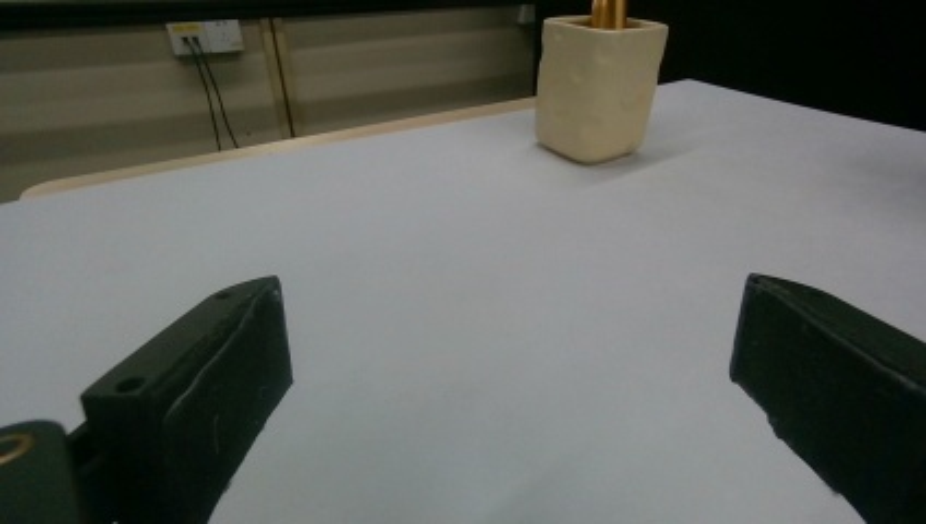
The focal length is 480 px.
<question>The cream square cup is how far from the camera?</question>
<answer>36.3 centimeters.</answer>
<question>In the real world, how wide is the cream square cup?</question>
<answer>10.0 centimeters.</answer>
